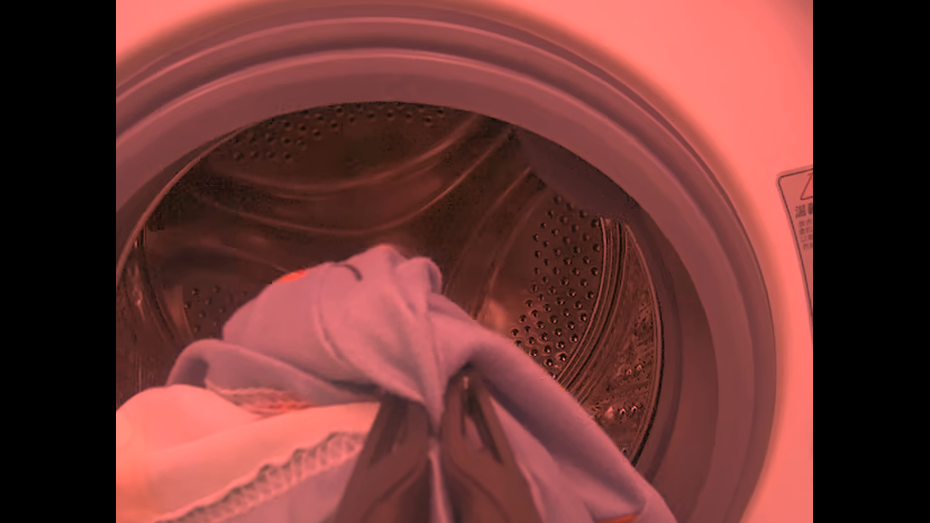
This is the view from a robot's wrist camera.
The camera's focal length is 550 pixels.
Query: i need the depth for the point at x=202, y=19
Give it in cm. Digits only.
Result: 16.9
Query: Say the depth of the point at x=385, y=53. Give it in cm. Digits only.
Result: 17.9
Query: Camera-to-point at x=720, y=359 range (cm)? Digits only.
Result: 23.2
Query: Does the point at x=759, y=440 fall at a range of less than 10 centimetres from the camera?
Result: no
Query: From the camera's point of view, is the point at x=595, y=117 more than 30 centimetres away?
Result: no
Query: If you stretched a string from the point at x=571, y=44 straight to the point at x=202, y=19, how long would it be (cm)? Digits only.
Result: 11.8
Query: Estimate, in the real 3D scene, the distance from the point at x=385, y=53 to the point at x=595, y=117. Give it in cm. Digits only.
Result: 7.5
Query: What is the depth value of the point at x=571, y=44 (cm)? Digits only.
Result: 19.0
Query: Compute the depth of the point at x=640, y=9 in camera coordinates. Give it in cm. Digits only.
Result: 18.9
